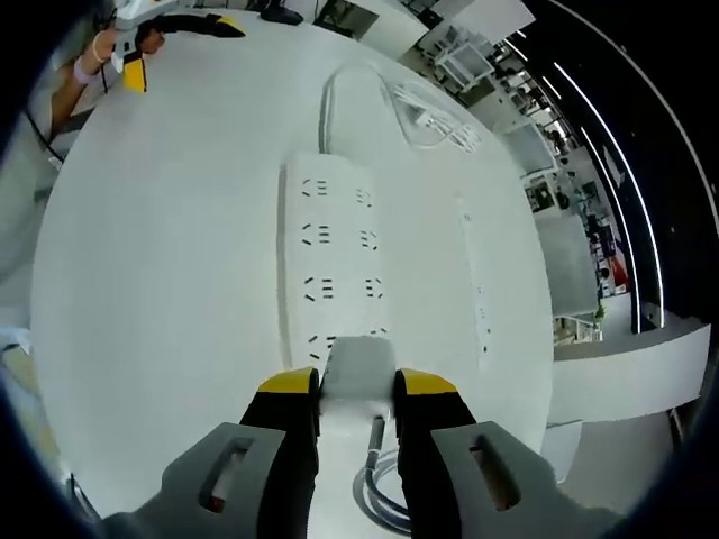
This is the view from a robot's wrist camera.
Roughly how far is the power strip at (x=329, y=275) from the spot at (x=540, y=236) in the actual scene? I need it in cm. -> 109.7 cm or so.
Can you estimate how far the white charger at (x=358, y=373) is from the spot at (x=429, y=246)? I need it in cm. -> They're about 24.3 cm apart.
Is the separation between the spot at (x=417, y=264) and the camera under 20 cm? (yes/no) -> No
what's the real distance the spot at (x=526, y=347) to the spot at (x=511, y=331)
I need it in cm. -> Close to 11.7 cm.
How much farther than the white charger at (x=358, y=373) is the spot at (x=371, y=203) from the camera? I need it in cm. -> 13.8 cm more distance.
